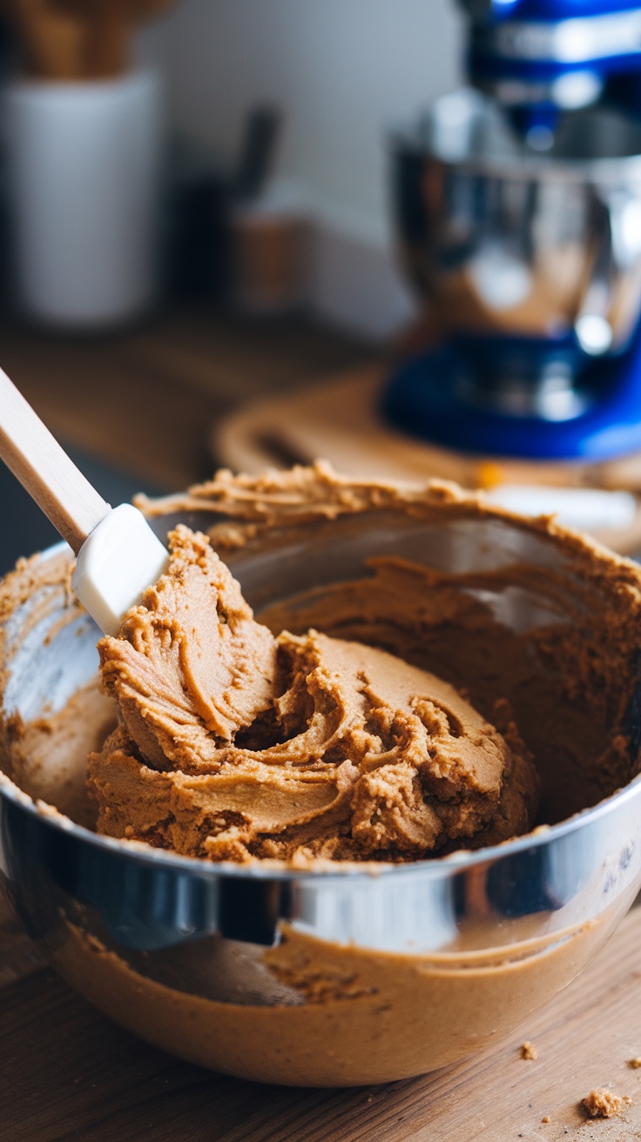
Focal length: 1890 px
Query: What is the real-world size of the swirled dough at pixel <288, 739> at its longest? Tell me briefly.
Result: around 15.0 cm
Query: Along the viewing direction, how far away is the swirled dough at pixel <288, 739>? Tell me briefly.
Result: Estimated at 65.9 cm.
